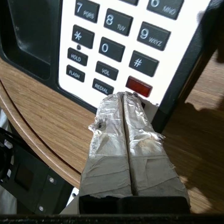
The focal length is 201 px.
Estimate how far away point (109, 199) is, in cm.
6.6
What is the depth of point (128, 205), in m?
0.062
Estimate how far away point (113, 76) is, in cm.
11.6
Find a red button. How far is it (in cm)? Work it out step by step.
Position in the image: (139, 86)
Edge pixels: (127, 80), (150, 92)
Apparent size = √((150 − 127)² + (92 − 80)²) = 26 px
True size ≈ 1.4 cm
Distance = focal length × true size ÷ apparent size = 201 × 1.4 ÷ 26 = 10.8 cm
